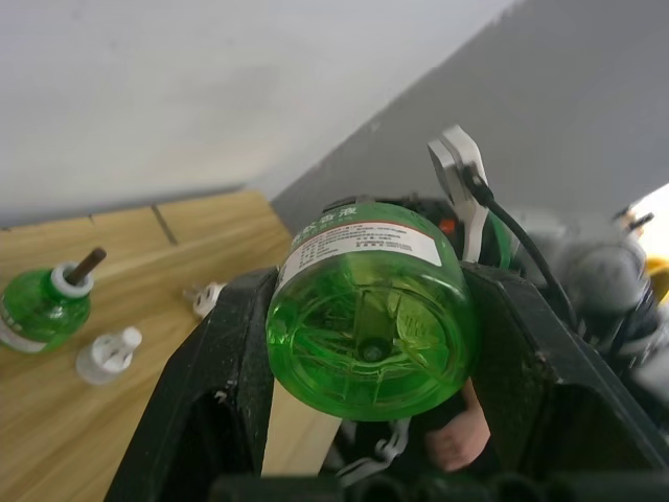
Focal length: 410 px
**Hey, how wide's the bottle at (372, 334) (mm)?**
39 millimeters.

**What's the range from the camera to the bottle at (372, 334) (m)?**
0.080 meters.

